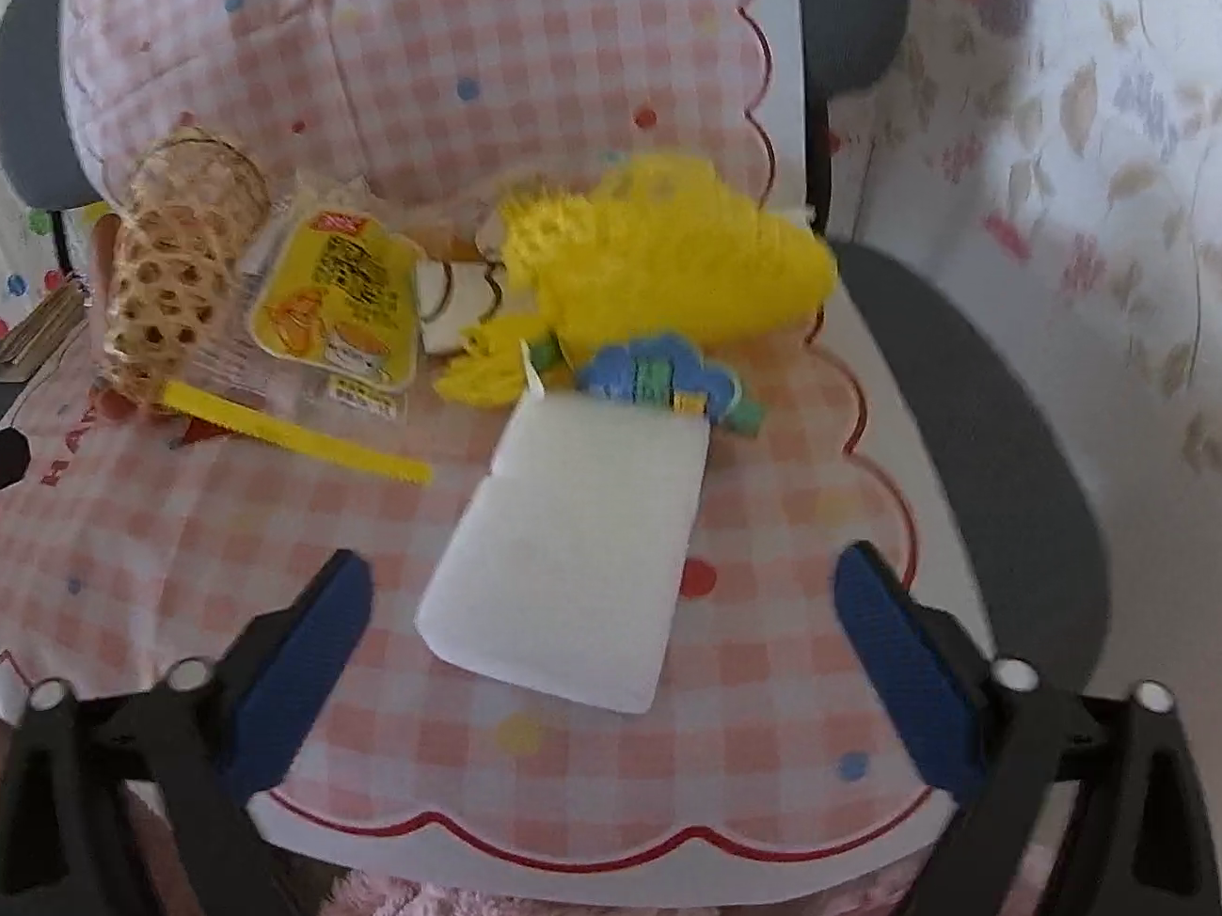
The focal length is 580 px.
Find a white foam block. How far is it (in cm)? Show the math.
Position in the image: (574, 553)
Opposite edges: (462, 514), (683, 569)
Span in the image = sqrt((683 - 462)^2 + (569 - 514)^2) = 228 px
True span: about 6.9 cm
Distance = focal length * true span / span in the image = 580 * 6.9 / 228 = 17.6 cm
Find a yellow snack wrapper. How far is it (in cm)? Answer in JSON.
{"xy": [343, 299], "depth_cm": 25.6}
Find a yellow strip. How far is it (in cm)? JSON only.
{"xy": [301, 431], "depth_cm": 19.4}
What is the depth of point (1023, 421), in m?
0.219
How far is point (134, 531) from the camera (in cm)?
18.6
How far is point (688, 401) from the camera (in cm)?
19.6
